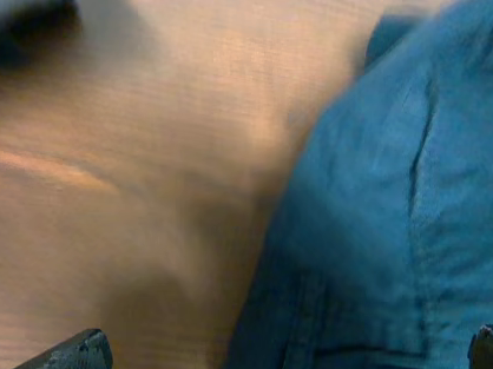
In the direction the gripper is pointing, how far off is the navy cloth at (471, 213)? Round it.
16 cm
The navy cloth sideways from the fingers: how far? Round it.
12 cm right
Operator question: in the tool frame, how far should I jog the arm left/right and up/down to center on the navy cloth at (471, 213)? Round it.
12 cm right, 4 cm down
